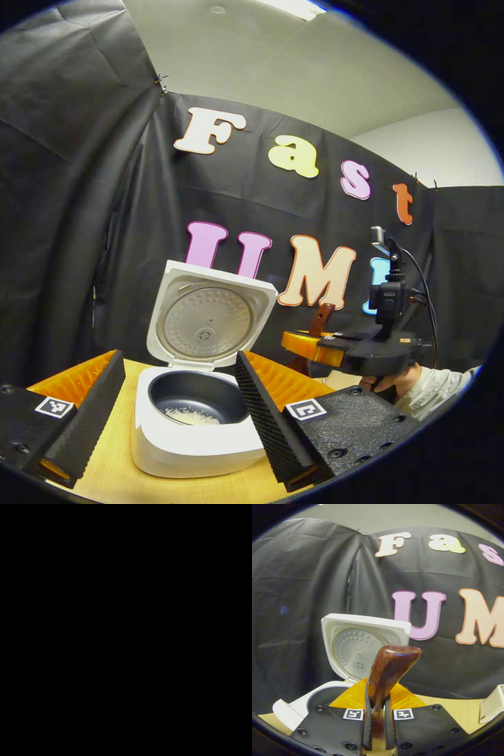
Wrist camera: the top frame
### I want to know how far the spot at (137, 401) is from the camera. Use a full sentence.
The camera is separated from the spot at (137, 401) by 23.6 cm.

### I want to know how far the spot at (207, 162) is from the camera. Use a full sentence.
The camera is separated from the spot at (207, 162) by 83.1 cm.

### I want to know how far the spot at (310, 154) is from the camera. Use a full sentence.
The camera is separated from the spot at (310, 154) by 92.3 cm.

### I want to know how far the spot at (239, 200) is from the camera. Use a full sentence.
The camera is separated from the spot at (239, 200) by 84.0 cm.

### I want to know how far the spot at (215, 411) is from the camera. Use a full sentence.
The camera is separated from the spot at (215, 411) by 37.0 cm.

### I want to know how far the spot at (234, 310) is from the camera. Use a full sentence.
The camera is separated from the spot at (234, 310) by 42.4 cm.

